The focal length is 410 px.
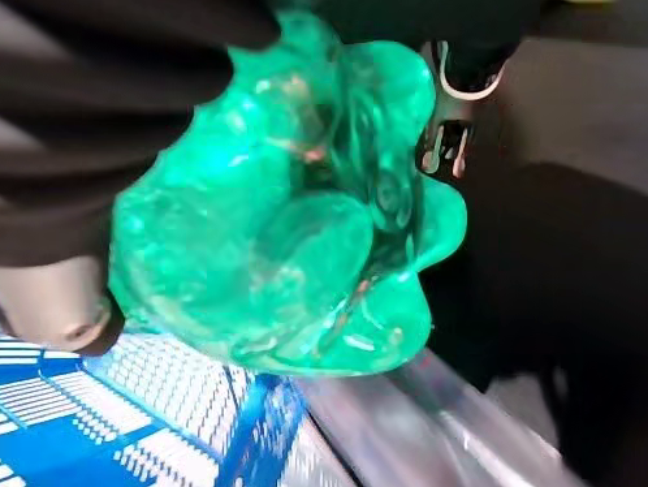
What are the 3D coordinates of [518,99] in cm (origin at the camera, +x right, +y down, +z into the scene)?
(12.7, -9.3, 28.0)

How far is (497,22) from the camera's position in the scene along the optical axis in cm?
9.1

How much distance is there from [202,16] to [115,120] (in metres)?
0.018

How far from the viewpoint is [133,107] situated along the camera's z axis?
0.055m

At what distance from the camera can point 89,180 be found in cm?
6.1

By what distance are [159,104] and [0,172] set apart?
22 millimetres

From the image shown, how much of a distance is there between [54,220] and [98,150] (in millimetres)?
16

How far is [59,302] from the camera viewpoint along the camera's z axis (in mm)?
78

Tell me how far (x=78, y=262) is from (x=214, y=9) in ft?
0.164

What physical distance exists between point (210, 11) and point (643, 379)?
0.782 feet

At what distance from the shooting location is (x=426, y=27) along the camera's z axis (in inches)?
3.55

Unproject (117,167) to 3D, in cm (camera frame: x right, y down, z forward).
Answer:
(-3.1, -1.1, 6.2)

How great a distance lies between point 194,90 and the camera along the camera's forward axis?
0.058 m

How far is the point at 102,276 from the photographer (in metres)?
0.082

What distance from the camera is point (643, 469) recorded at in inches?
7.31

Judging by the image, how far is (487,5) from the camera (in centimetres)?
8.3

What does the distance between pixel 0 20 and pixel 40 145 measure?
0.014m

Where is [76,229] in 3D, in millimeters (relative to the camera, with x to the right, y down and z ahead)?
(-41, -2, 68)
